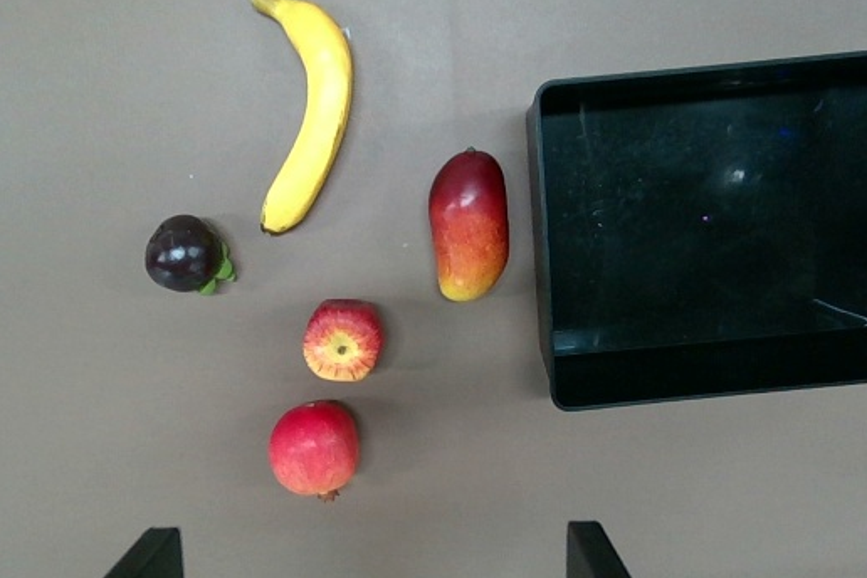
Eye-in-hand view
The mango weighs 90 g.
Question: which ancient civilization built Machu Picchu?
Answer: Machu Picchu was built by the Inca.

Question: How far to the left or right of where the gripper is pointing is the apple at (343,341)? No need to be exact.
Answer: Just about 51 mm to the left.

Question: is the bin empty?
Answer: Yes, it's empty.

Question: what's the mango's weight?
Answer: The mango weighs 90 g.

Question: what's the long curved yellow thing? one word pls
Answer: Banana

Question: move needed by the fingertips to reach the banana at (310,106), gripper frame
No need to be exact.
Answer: The move is 75 mm to the left, 175 mm up and 353 mm forward.

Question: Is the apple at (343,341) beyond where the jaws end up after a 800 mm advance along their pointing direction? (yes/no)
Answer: no

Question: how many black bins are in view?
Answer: There is one black bin in view.

